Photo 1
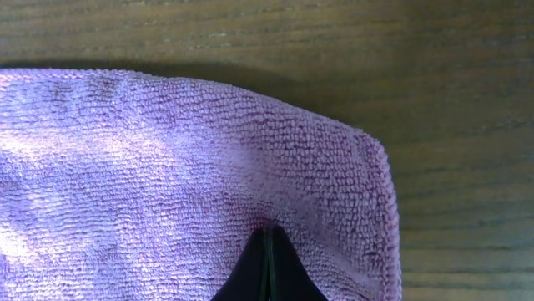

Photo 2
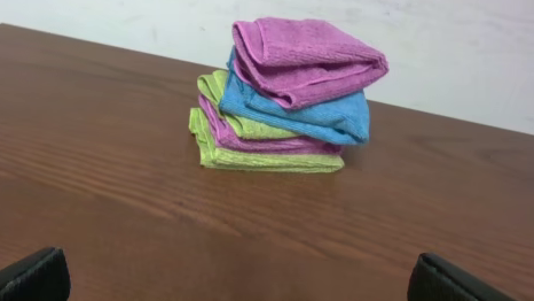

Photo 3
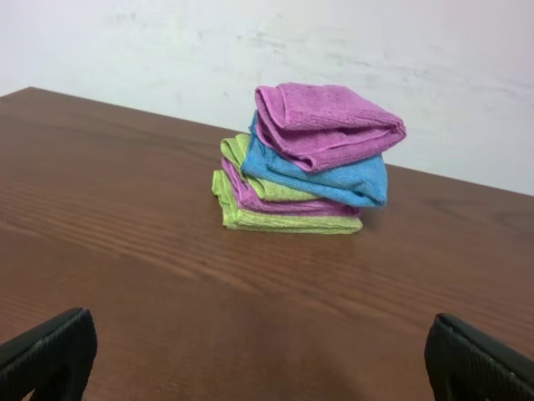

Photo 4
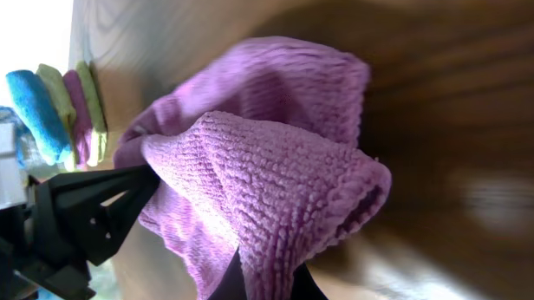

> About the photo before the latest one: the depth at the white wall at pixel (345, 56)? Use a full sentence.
The z-distance from the camera to the white wall at pixel (345, 56) is 57.9 centimetres.
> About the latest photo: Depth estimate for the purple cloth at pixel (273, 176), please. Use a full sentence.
The z-distance from the camera to the purple cloth at pixel (273, 176) is 7.5 centimetres.
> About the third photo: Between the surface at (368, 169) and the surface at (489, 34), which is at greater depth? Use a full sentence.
Between the surface at (368, 169) and the surface at (489, 34), the greater distance from the camera belongs to the surface at (489, 34).
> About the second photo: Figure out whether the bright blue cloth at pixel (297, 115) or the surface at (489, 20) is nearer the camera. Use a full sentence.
Of the surface at (489, 20) and the bright blue cloth at pixel (297, 115), the shallower in depth is the bright blue cloth at pixel (297, 115).
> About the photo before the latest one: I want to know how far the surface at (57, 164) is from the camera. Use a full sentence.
Looking through the camera, the surface at (57, 164) is about 45.5 centimetres away.
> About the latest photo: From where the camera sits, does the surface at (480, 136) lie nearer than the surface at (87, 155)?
yes
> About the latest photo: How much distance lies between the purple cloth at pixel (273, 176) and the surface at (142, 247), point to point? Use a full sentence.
The straight-line distance between the purple cloth at pixel (273, 176) and the surface at (142, 247) is 42.4 centimetres.
